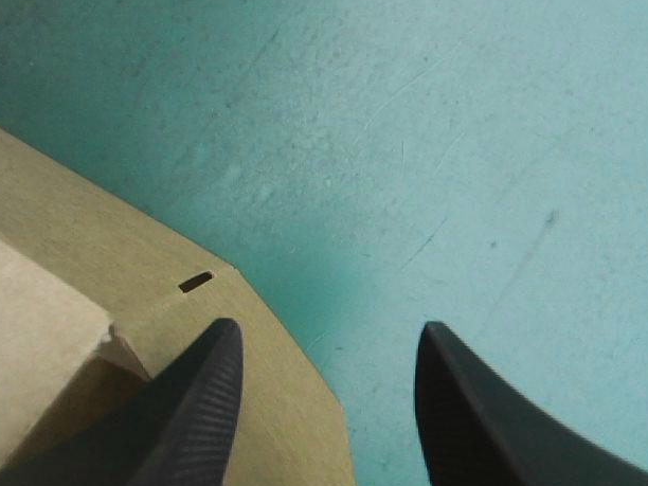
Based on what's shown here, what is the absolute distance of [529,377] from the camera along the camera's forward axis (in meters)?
0.305

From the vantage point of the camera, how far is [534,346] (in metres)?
0.304

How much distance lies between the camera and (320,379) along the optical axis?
0.292 metres

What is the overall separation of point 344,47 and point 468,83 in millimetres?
75

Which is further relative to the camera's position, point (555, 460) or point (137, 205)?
point (137, 205)

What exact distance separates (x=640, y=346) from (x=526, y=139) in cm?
13.6

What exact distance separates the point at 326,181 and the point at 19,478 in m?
0.245

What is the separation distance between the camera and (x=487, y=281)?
0.993 ft

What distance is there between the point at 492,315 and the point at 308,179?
13.1 cm

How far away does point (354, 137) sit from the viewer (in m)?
0.297

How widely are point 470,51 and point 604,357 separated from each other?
0.631 feet

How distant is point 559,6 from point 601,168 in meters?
0.098

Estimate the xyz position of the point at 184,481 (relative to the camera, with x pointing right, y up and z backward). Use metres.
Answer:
(-0.021, -0.036, -0.080)

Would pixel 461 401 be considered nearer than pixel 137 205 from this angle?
Yes

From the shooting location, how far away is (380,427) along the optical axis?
30.0 centimetres

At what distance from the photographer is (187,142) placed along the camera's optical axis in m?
0.291

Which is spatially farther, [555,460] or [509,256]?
[509,256]

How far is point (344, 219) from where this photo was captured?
297 mm

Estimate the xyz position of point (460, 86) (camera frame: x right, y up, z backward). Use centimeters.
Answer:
(7.9, 9.1, -30.1)

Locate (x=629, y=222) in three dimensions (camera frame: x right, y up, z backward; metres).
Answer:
(0.177, 0.012, -0.307)

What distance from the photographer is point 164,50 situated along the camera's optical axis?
290mm
